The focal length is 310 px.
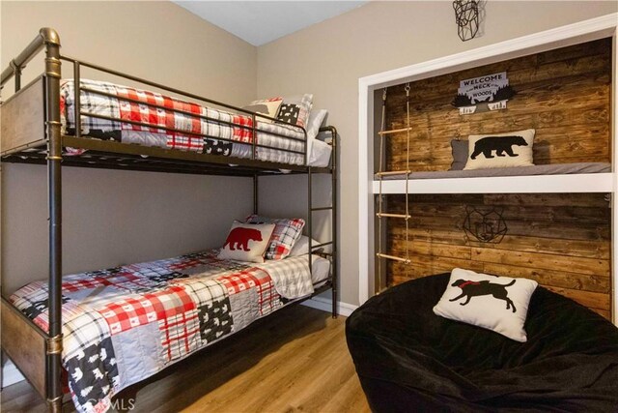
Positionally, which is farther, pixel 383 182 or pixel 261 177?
pixel 261 177

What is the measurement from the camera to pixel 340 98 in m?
2.77

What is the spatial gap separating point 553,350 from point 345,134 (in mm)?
2033

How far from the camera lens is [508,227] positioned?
2494 millimetres

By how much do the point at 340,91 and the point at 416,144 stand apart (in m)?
0.88

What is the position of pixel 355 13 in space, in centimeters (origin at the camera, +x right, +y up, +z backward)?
(41, 167, -266)

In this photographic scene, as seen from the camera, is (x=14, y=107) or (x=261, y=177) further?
(x=261, y=177)

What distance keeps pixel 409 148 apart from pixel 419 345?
1.89 metres

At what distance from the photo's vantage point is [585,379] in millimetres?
1193

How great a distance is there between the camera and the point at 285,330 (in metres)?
2.47

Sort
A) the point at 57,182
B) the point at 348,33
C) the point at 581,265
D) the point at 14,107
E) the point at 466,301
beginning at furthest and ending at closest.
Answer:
the point at 348,33
the point at 581,265
the point at 466,301
the point at 14,107
the point at 57,182

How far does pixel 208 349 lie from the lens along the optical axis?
5.40 feet

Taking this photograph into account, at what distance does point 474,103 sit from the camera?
259cm

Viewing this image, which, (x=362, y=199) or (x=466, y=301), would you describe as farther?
(x=362, y=199)

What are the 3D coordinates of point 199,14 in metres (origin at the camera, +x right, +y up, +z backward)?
(-0.98, 1.72, -2.74)

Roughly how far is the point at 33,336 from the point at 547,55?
3521 mm

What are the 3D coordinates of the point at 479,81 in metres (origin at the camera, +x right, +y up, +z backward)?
(1.42, 1.04, -2.56)

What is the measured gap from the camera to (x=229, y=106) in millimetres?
1872

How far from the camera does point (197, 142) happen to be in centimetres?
166

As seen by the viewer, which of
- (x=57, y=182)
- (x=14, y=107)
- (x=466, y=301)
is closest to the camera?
(x=57, y=182)

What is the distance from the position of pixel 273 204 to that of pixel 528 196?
2.24 metres

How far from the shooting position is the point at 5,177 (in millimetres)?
1777

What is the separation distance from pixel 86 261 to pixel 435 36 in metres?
2.96
